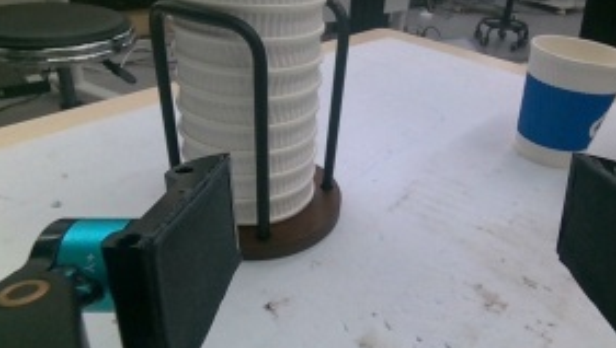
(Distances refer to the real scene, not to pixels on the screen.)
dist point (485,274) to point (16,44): 99 centimeters.
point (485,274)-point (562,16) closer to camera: Point (485,274).
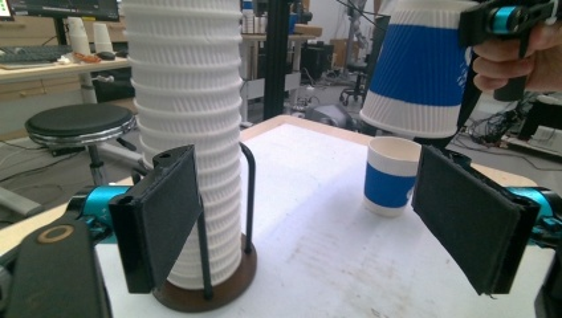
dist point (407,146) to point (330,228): 15 centimeters.
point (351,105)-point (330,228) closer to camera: Point (330,228).
